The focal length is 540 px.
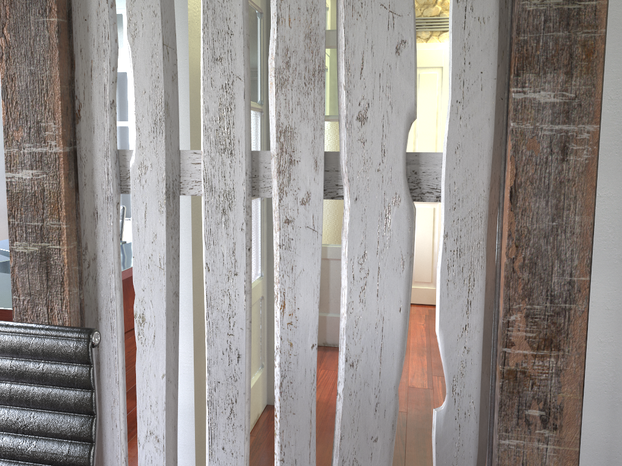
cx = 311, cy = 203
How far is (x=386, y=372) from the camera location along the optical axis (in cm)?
133

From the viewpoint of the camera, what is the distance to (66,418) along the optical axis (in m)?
1.11

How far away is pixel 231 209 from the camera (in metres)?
1.37

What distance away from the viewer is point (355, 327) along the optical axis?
1.34m

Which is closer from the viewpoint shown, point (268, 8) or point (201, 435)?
point (201, 435)

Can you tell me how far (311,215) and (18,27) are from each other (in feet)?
2.95

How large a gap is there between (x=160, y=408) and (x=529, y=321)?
0.99 metres

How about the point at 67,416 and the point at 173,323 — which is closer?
the point at 67,416

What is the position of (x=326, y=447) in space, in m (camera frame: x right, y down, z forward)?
(0.07, 1.15, 2.52)

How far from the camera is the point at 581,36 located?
3.72 ft

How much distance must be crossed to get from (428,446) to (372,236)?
168 cm

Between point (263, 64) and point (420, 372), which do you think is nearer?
point (263, 64)

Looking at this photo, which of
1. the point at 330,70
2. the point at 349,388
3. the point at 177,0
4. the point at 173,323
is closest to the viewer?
the point at 349,388

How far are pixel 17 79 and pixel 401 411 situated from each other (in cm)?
241

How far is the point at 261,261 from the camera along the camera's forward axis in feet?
9.18

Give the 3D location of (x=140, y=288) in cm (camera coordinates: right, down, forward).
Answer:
(-46, 23, 144)

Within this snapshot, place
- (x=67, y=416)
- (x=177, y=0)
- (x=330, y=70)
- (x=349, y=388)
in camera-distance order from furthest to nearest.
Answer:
(x=330, y=70) → (x=177, y=0) → (x=349, y=388) → (x=67, y=416)

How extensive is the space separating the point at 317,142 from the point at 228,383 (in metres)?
0.68

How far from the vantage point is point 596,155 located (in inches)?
45.3

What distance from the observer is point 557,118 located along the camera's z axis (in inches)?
45.6

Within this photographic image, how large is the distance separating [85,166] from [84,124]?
0.11 m

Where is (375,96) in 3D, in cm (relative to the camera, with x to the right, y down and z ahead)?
(15, -25, 127)

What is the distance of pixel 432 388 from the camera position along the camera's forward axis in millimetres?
3148
